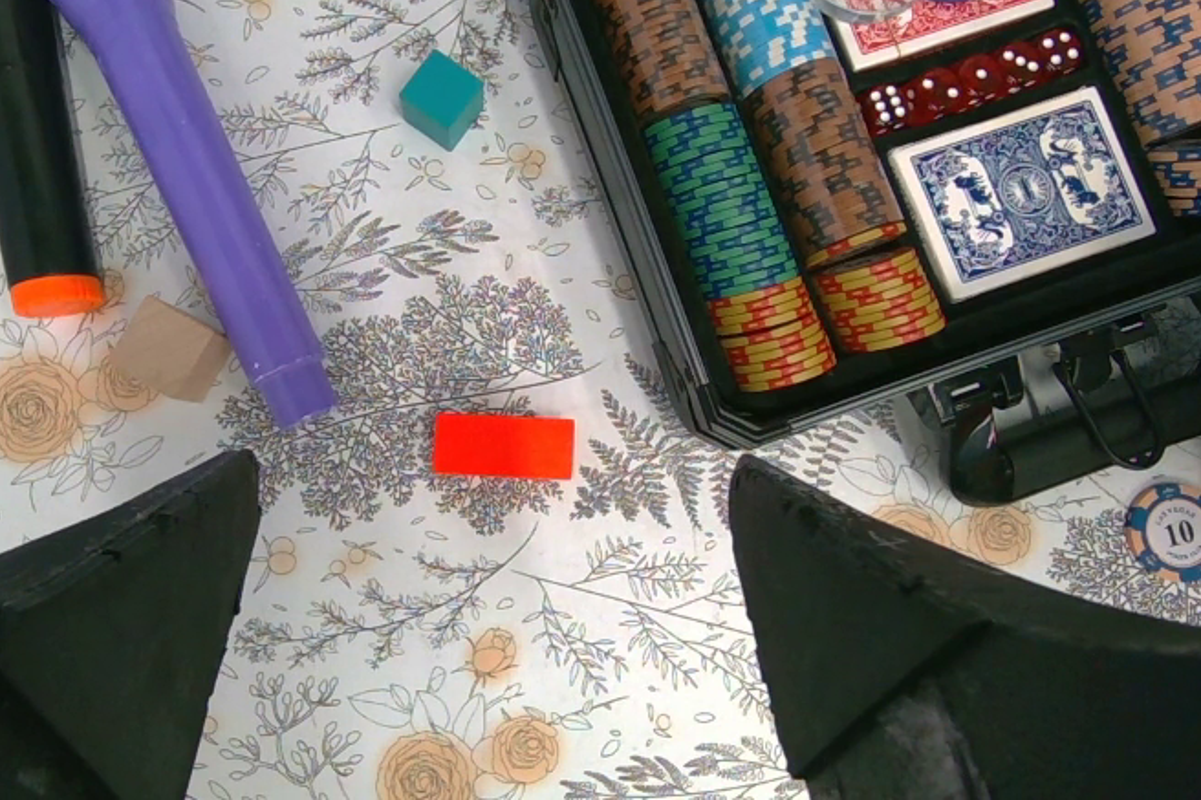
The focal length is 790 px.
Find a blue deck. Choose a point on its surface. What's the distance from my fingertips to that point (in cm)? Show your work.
Where the fingertips would meet: pixel (486, 468), depth: about 14.9 cm
Blue deck: pixel (1022, 193), depth: about 31.1 cm
Forward = object depth - fingertip depth = 31.1 - 14.9 = 16.2 cm
Right of the fingertips: about 21.1 cm
Down from the fingertips: about -8.9 cm
Total distance = sqrt(forward^2 + right^2 + down^2) = sqrt(16.2^2 + 21.1^2 + (-8.9)^2) = 28.1 cm
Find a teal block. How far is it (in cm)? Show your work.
Pixel: (442, 97)
Edge pixels: (421, 130), (465, 67)
Size in the image = sqrt((465 - 421)^2 + (130 - 67)^2) = 77 px
Real size: about 3.0 cm
Distance = focal length * real size / size in the image = 790 * 3.0 / 77 = 30.8 cm
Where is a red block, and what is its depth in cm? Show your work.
Pixel: (502, 445)
Edge pixels: (432, 442), (574, 449)
Size in the image = sqrt((574 - 432)^2 + (449 - 442)^2) = 142 px
Real size: about 5.6 cm
Distance = focal length * real size / size in the image = 790 * 5.6 / 142 = 31.2 cm
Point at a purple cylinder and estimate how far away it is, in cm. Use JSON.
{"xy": [176, 160], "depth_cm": 30.1}
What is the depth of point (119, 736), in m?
0.096
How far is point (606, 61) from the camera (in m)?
0.312
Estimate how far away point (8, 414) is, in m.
0.321
